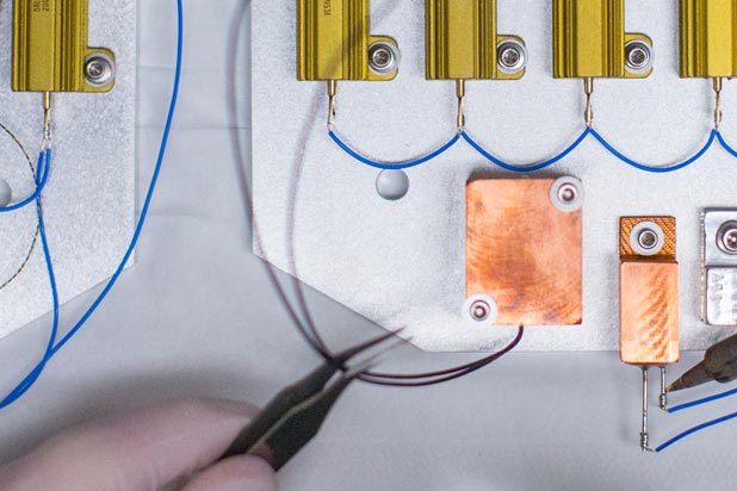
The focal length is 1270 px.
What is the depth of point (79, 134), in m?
0.29
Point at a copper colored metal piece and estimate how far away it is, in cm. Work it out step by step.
Position in the image: (648, 296)
Endpoints: (646, 216), (651, 366)
Apparent size = sqrt((651 - 646)^2 + (366 - 216)^2) = 150 px
Real size ≈ 3.3 cm
Depth = focal length * real size / apparent size = 1270 * 3.3 / 150 = 27.9 cm
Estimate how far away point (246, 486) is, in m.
0.26
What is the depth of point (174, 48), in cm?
29.4
